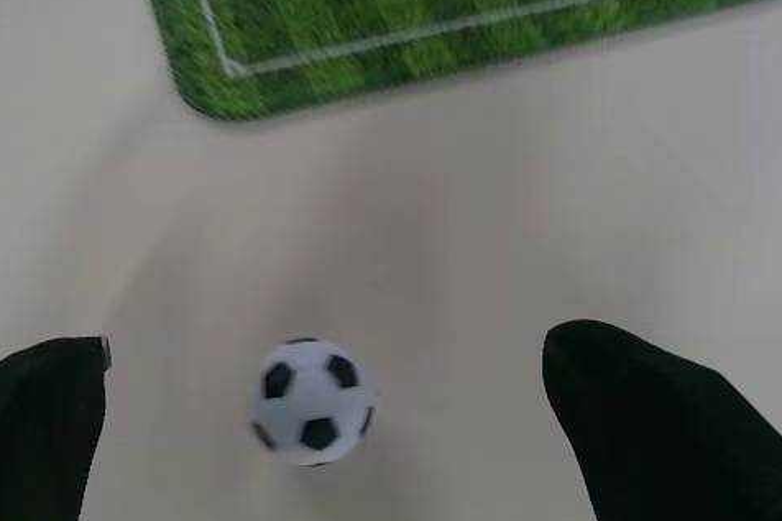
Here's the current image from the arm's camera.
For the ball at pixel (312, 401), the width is 0.021 metres.
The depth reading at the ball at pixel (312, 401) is 0.113 metres.
